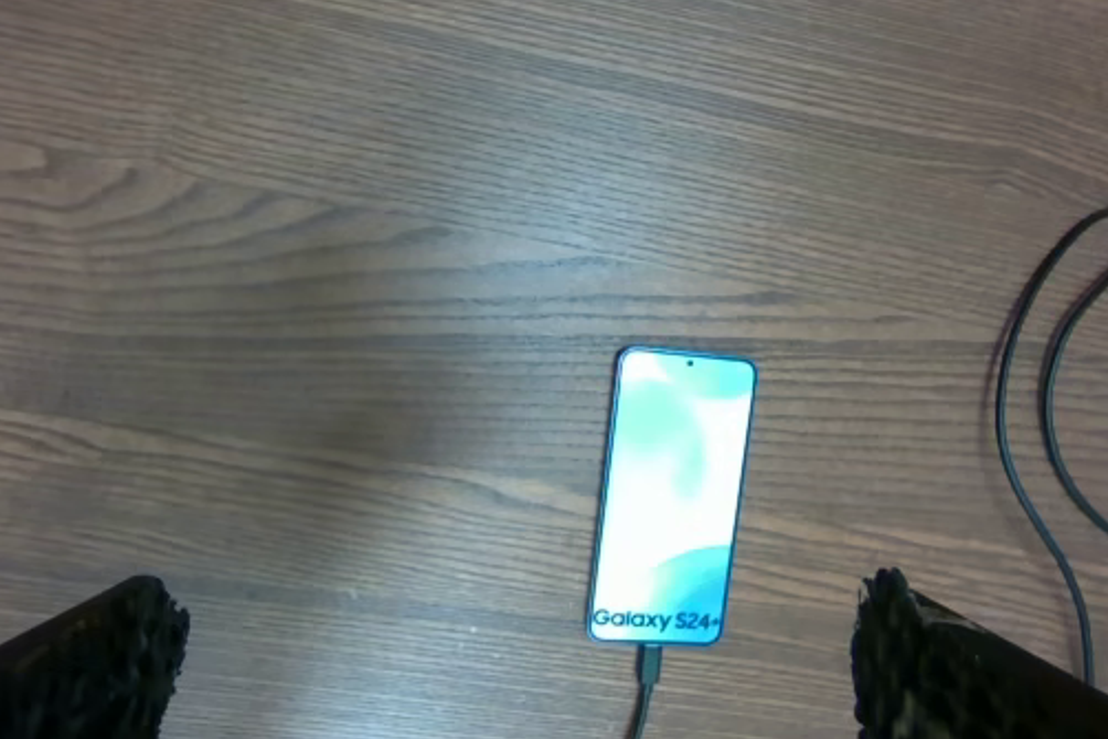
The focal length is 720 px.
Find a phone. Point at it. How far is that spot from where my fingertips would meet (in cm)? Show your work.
Where the fingertips would meet: at (519, 619), depth ≈ 9.5 cm
Phone: at (685, 393), depth ≈ 37.3 cm
Forward = object depth − fingertip depth = 37.3 − 9.5 = 27.8 cm
Right of the fingertips ≈ 8.3 cm
Down from the fingertips ≈ -1.9 cm
Straight-line distance = √(forward² + right² + down²) = √(27.8² + 8.3² + (-1.9)²) = 29.1 cm
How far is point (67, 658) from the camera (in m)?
0.074
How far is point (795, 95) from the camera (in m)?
0.375
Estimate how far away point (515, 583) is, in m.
0.380
